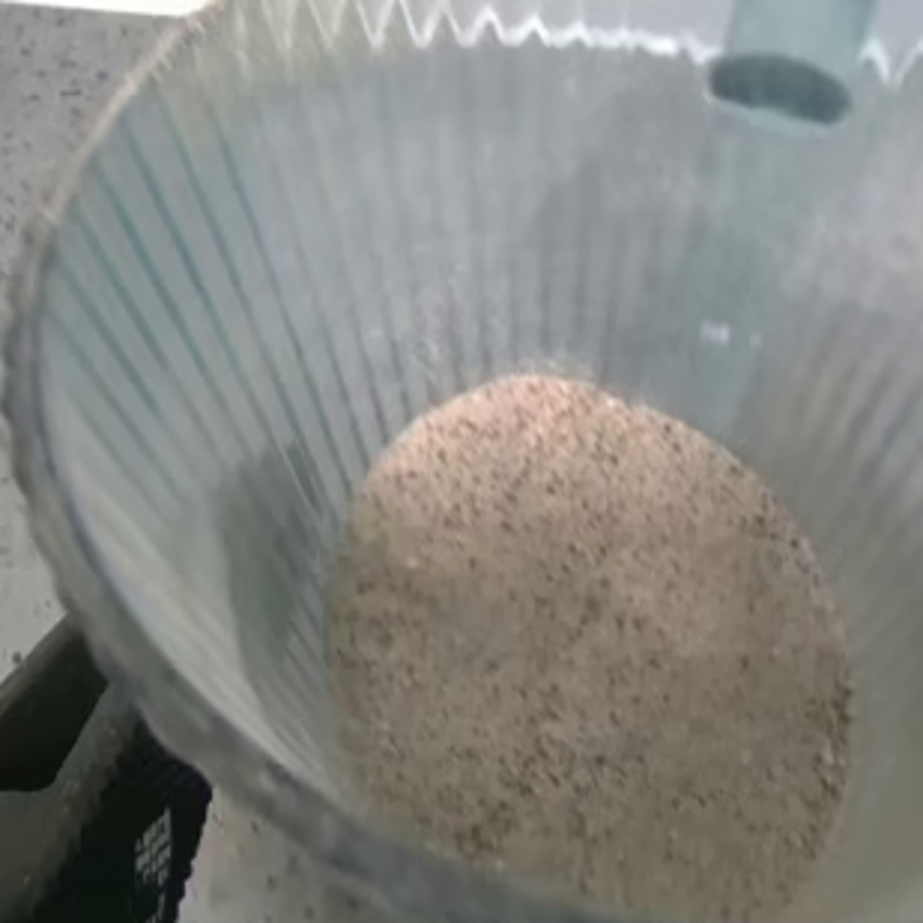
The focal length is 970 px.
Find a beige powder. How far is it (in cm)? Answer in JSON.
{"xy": [589, 637], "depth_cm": 16.1}
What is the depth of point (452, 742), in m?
0.151
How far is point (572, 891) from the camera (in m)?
0.141
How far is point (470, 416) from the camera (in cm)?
17.5
